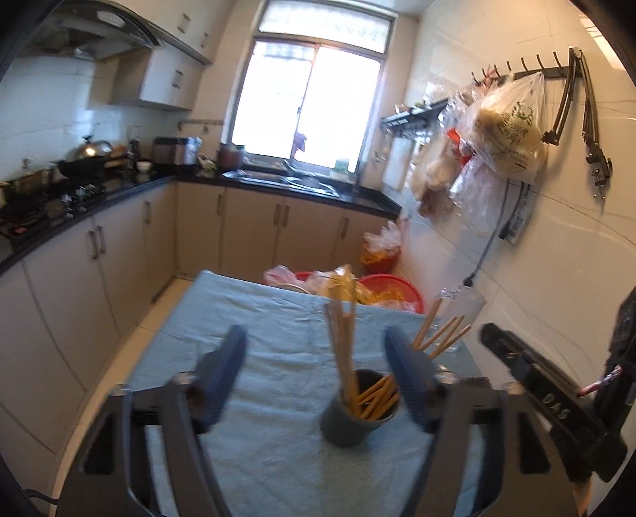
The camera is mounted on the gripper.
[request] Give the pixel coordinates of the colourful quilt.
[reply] not visible
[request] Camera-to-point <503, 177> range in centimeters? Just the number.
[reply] 54.4
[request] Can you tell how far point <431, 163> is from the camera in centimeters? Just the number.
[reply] 87.5
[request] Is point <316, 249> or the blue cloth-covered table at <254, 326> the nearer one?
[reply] blue cloth-covered table at <254, 326>
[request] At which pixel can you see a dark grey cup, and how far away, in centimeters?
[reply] <352, 418>, 23.3 centimeters
